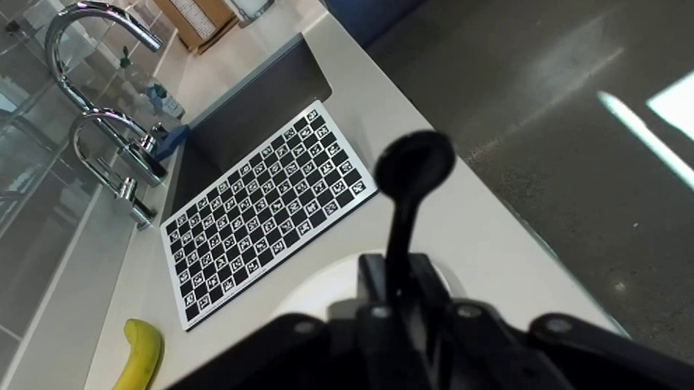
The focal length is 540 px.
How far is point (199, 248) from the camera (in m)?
0.738
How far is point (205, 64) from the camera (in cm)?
205.8
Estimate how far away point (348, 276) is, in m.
0.523
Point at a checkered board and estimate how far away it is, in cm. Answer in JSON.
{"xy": [271, 210], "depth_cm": 69.8}
